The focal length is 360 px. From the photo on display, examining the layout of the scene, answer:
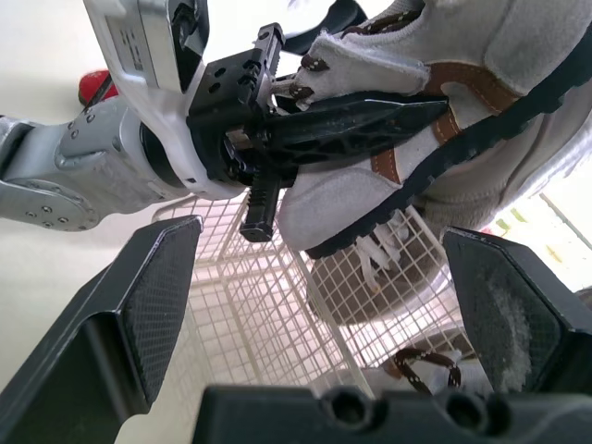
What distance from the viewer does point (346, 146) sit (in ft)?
0.462

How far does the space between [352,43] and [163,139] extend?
0.265ft

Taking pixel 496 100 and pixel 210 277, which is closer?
pixel 496 100

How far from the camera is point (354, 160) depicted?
0.149 meters

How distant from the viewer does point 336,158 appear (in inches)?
5.79

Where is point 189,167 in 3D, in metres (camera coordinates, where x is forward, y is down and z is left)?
(0.157, -0.022, 0.046)

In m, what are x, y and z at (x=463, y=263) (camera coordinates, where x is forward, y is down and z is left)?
(0.093, 0.011, -0.043)

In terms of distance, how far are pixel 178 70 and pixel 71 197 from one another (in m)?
0.118

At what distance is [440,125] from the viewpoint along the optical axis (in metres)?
0.131

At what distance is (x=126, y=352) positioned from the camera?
63 millimetres

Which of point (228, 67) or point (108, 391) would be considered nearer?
point (108, 391)

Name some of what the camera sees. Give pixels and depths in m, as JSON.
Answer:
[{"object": "held shoe", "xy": [462, 110], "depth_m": 0.126}]

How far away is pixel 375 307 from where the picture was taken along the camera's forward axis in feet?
0.931

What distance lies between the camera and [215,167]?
0.164 metres

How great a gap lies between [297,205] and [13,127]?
0.174 metres

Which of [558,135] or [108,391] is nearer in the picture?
[108,391]

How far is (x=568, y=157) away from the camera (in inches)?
7.81

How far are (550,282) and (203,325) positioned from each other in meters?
0.294
